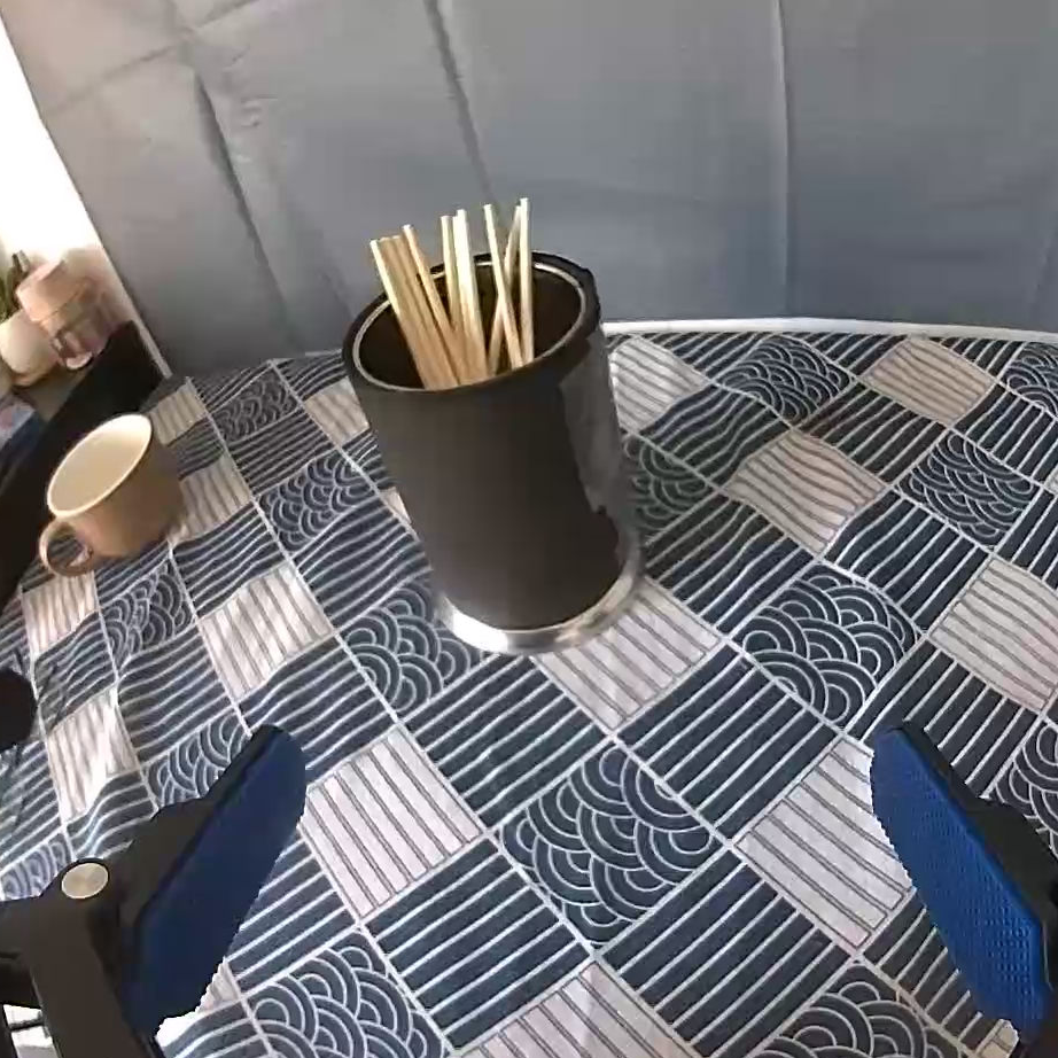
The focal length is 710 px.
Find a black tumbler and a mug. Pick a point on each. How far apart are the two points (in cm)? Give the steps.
Black tumbler: pixel (507, 472), depth ≈ 27.0 cm
Mug: pixel (111, 492), depth ≈ 39.3 cm
Difference in the image plane ≈ 28.2 cm
Depth difference = 39.3 - 27.0 = 12.3 cm
Total distance = √(difference in the image plane² + depth difference²) = √(28.2² + 12.3²) = 30.8 cm
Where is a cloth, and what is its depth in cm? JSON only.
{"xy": [590, 943], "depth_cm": 25.5}
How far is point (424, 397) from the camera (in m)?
0.24
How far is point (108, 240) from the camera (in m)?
0.49
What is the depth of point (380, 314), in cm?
29.1
